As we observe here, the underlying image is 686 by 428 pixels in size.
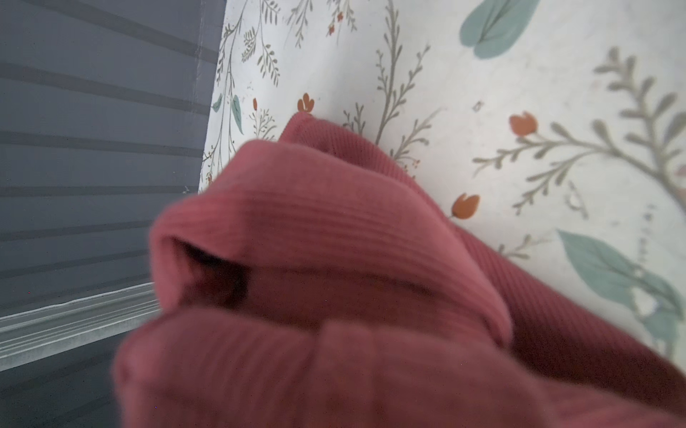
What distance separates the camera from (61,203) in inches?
10.42

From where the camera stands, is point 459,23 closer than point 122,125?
Yes

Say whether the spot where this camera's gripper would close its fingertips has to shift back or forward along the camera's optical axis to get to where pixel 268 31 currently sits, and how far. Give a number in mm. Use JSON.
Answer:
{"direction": "forward", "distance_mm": 66}

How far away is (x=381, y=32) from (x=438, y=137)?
0.051 meters

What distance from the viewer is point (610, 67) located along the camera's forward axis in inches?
2.28

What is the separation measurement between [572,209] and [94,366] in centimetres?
53.6

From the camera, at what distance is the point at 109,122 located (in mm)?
245

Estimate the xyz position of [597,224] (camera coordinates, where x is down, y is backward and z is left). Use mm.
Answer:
(2, -61, -65)

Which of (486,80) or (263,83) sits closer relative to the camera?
(486,80)

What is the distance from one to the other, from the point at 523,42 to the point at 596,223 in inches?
1.99

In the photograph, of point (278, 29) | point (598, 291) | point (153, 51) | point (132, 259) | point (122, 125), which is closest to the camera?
point (598, 291)

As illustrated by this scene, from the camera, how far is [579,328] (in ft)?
0.208

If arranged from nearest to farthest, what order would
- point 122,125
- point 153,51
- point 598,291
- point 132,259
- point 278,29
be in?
point 598,291
point 278,29
point 153,51
point 122,125
point 132,259

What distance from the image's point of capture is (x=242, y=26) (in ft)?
0.607

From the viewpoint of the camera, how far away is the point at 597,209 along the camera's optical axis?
2.41 inches

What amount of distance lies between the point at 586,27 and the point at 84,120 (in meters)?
0.359

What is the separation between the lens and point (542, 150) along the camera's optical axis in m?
0.068

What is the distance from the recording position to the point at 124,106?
0.801 ft

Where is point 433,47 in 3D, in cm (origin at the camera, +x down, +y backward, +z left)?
(-5.6, -8.6, -3.3)

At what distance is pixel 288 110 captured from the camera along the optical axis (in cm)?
15.1

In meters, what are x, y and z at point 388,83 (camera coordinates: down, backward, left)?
(-0.051, -0.101, -0.019)

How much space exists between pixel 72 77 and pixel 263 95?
0.188 meters

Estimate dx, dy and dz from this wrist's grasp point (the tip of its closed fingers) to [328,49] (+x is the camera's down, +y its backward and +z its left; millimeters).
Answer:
(-130, -29, 7)

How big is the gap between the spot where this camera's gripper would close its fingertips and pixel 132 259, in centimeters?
41.6

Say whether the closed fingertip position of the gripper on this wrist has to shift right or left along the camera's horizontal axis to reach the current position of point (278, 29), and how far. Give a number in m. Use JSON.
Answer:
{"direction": "left", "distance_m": 0.040}

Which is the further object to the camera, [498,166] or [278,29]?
[278,29]

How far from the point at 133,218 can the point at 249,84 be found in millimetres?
270
